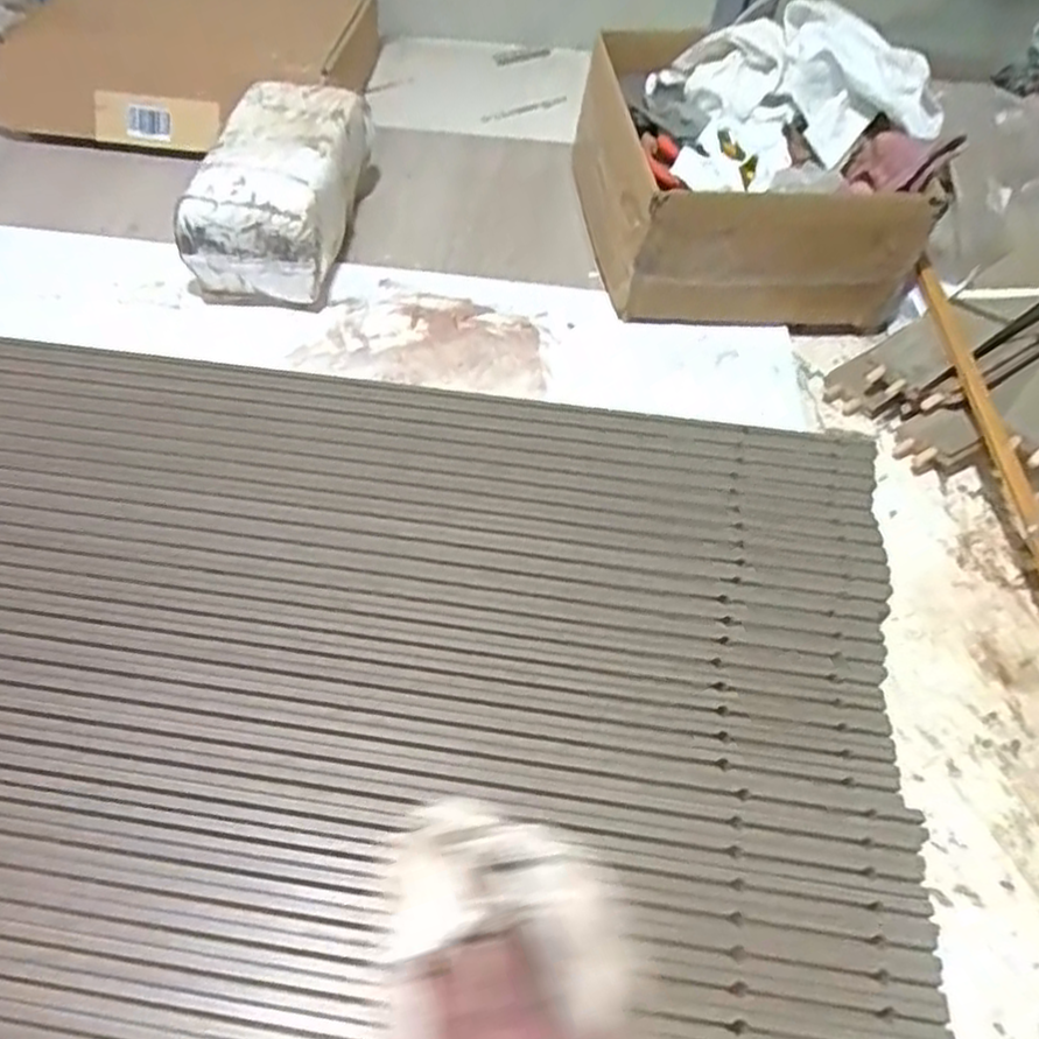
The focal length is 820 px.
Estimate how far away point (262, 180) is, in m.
0.705
